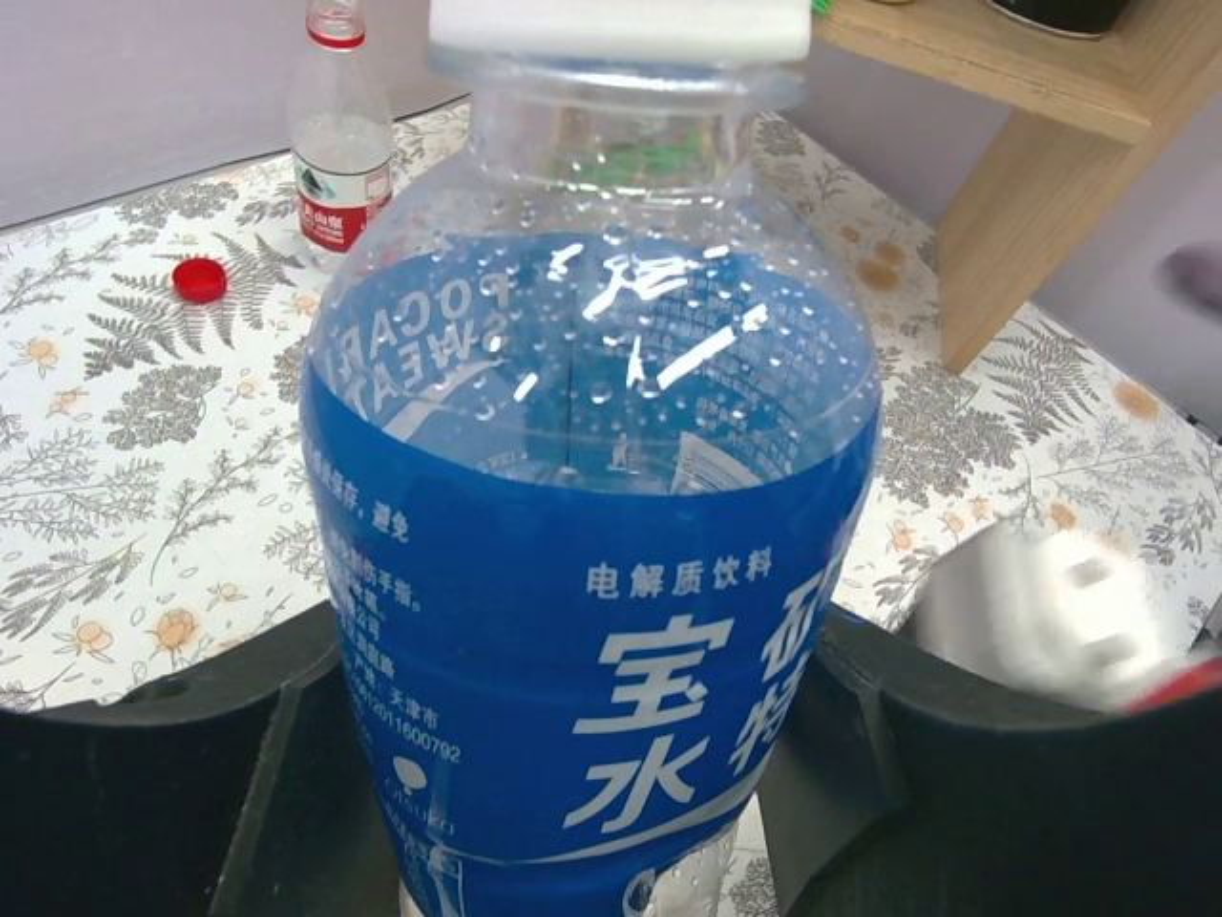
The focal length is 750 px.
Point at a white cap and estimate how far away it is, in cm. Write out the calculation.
Pixel: (604, 29)
Endpoints: (430, 31), (810, 31)
Apparent size = 810 - 430 = 380 px
True size ≈ 3.4 cm
Depth = focal length * true size / apparent size = 750 * 3.4 / 380 = 6.7 cm
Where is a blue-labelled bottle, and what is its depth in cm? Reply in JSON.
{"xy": [592, 383], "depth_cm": 6.2}
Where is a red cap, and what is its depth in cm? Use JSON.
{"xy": [201, 281], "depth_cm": 48.6}
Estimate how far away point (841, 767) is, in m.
0.082
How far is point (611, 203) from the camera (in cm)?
7.0
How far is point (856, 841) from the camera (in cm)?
7.7
